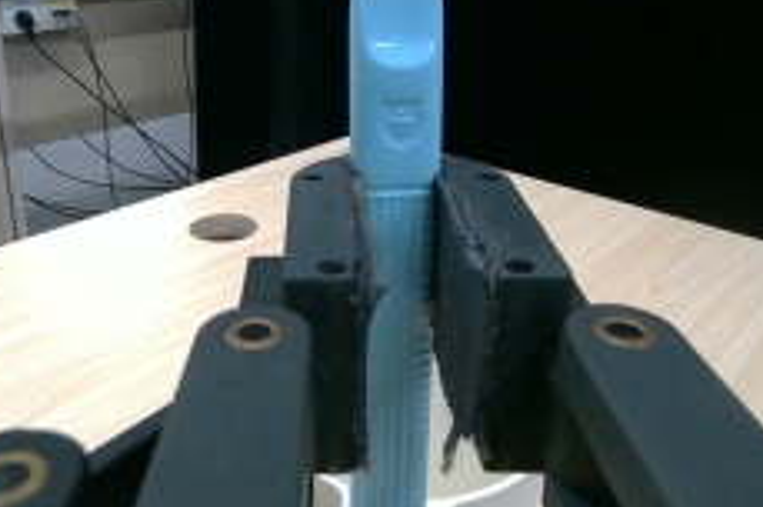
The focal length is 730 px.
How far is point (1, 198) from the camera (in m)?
1.559
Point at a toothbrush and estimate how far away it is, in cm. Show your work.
Location: (398, 5)
Edges: (354, 166), (438, 166)
Size in the image = 438 − 354 = 84 px
Physical size ≈ 1.1 cm
Distance from the camera = focal length × physical size / size in the image = 730 × 1.1 / 84 = 9.6 cm
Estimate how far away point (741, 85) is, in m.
0.872
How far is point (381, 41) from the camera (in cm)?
9.6
